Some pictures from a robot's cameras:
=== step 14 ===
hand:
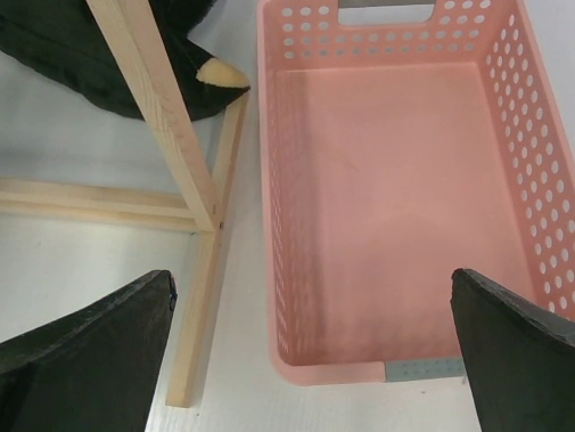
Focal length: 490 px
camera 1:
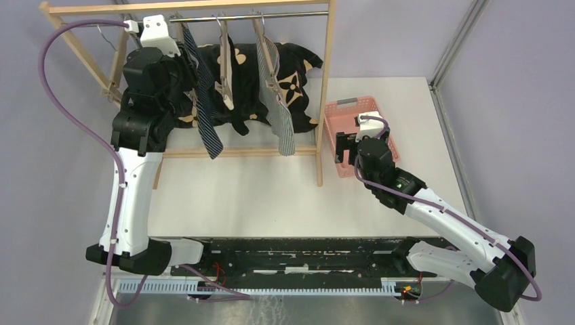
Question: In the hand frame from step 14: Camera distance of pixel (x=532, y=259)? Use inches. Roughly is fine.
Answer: Depth: 15 inches.

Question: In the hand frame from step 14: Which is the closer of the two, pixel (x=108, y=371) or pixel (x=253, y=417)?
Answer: It's pixel (x=108, y=371).

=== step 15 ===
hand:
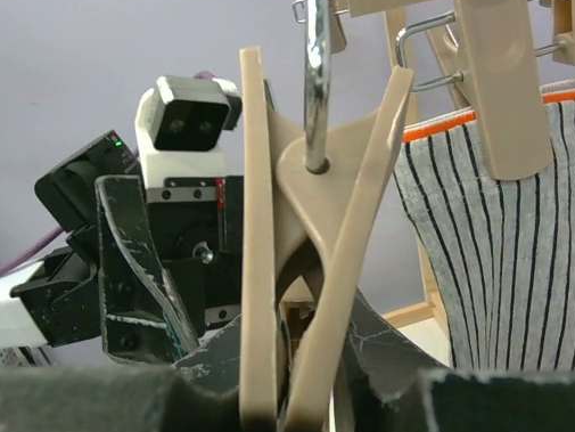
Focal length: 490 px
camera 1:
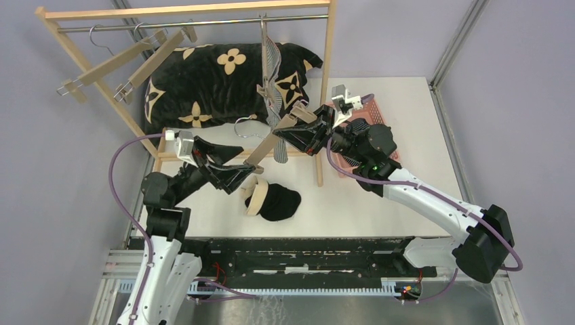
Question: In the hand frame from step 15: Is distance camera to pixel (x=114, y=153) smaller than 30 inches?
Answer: yes

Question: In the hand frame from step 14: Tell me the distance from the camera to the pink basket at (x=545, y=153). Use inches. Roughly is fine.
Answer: Its depth is about 14 inches.

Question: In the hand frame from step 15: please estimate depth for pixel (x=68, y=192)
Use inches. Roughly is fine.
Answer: Maybe 14 inches.

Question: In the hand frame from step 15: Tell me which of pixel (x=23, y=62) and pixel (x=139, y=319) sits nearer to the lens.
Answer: Pixel (x=139, y=319) is nearer the lens.

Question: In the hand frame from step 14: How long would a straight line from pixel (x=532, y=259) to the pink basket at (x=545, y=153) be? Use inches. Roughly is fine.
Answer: About 3 inches.

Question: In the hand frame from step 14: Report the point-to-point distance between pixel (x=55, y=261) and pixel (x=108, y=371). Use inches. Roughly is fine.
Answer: Looks like 13 inches.

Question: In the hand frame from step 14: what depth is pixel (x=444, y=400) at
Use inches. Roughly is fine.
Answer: 13 inches.

